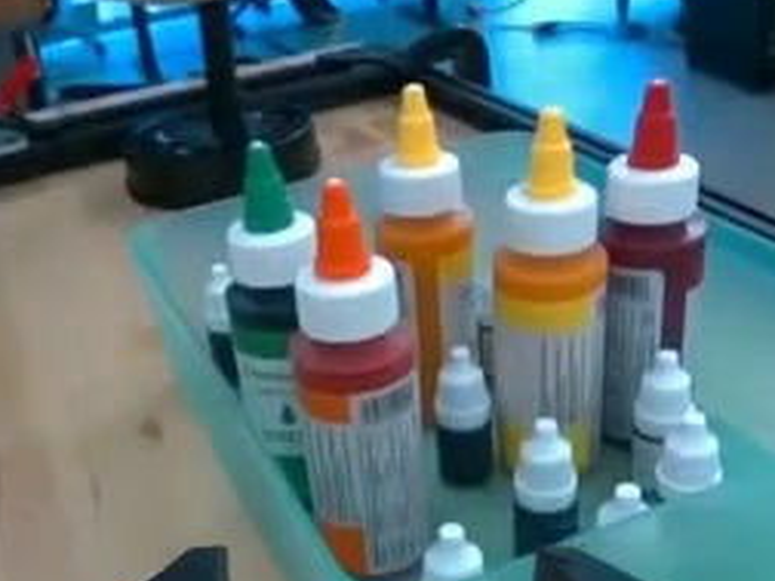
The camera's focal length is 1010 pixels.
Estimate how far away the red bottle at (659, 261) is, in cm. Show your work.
Actual size ≈ 2.9 cm
Opposite edges: (610, 261), (705, 261)
Size in the image = 705 - 610 = 95 px
Depth = focal length × actual size / size in the image = 1010 × 2.9 / 95 = 30.8 cm
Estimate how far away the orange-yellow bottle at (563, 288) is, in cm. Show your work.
Actual size ≈ 3.2 cm
Opposite edges: (496, 288), (604, 288)
Size in the image = 604 - 496 = 108 px
Depth = focal length × actual size / size in the image = 1010 × 3.2 / 108 = 29.9 cm
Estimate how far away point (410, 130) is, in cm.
32.8
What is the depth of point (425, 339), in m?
0.35
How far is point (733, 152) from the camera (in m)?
2.94
